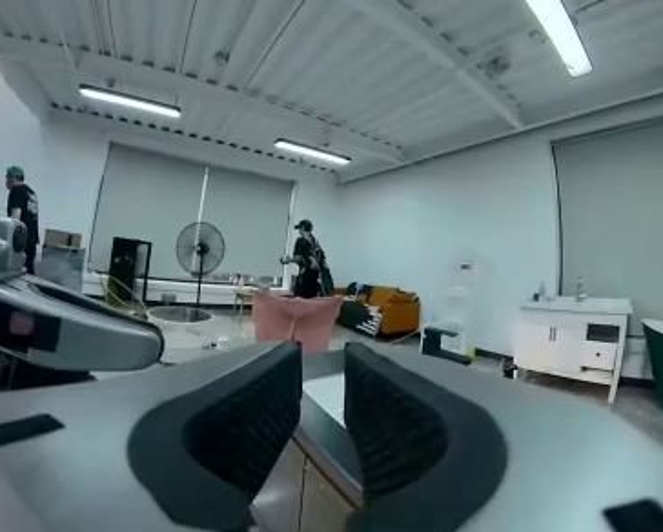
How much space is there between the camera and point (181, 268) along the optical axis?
4495 millimetres

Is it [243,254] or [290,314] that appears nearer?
[290,314]

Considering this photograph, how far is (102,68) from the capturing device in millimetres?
1826

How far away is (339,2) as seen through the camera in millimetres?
1395

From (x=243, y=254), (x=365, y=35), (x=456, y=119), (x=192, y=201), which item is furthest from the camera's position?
(x=243, y=254)

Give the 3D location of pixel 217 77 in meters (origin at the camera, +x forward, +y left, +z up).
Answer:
(2.364, 1.231, 1.975)

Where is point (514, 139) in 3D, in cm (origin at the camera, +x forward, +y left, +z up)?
(286.4, -232.8, 148.2)

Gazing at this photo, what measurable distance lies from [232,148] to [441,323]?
443.2 cm

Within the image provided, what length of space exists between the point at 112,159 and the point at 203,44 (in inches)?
123.84

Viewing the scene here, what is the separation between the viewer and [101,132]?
10.986 ft

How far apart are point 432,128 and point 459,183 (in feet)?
2.796

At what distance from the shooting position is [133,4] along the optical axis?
4.055 ft

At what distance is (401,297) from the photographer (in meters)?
3.963

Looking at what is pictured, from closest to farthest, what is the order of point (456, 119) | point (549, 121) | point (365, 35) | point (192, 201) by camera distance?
1. point (365, 35)
2. point (549, 121)
3. point (456, 119)
4. point (192, 201)

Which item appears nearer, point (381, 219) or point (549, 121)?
point (549, 121)

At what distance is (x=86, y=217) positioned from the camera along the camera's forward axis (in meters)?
3.483

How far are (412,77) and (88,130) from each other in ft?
16.198

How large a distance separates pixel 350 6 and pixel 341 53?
1.800 feet

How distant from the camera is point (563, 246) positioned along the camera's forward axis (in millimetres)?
2565

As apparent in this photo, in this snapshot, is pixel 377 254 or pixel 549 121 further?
pixel 377 254

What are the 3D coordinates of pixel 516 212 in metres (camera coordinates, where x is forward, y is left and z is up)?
(2.924, -2.212, 0.559)

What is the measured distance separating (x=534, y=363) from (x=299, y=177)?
15.860 ft

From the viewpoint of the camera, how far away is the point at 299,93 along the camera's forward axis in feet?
8.801
